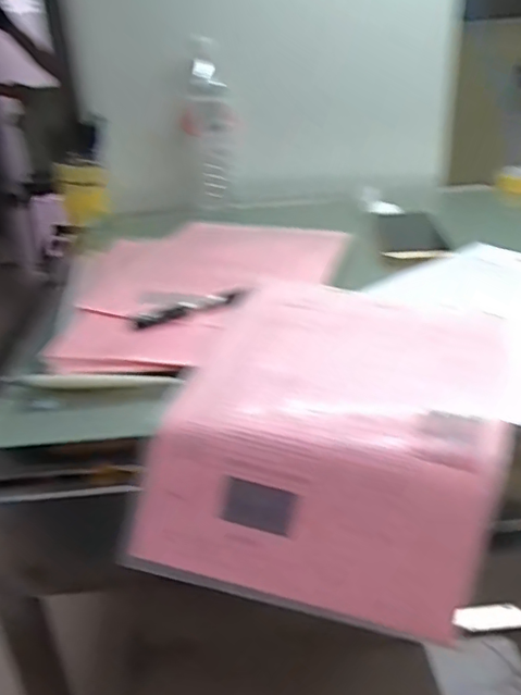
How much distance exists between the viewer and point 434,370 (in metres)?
0.460

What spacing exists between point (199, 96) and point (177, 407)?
551mm

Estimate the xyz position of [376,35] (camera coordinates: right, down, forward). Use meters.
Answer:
(0.163, -0.437, 0.871)

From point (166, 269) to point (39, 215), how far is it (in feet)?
7.383

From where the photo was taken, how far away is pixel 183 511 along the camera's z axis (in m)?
0.401

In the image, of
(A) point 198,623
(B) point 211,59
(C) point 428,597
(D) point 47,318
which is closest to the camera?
(C) point 428,597

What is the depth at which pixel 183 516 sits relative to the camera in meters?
0.401

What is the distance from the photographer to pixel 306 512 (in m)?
0.390

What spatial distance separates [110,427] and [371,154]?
25.41 inches

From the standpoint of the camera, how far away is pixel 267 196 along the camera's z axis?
0.893 m

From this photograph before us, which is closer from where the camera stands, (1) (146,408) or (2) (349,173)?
(1) (146,408)

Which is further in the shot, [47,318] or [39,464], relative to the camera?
[47,318]

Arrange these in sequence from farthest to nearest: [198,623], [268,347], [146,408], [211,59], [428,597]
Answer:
[198,623] → [211,59] → [268,347] → [146,408] → [428,597]

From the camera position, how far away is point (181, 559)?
40.0 cm

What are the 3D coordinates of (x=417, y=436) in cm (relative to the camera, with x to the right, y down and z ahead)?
(9.8, 5.6, 38.4)

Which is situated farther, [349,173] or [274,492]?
[349,173]

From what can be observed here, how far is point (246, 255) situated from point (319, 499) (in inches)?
14.77

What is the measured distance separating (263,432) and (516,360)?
0.669 feet

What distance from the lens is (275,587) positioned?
1.291 feet

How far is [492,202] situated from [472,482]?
0.573 m

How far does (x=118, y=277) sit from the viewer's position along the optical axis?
2.131 feet

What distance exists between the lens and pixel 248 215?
888 millimetres

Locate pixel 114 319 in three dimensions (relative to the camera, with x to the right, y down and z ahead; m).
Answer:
(-0.127, -0.025, 0.533)
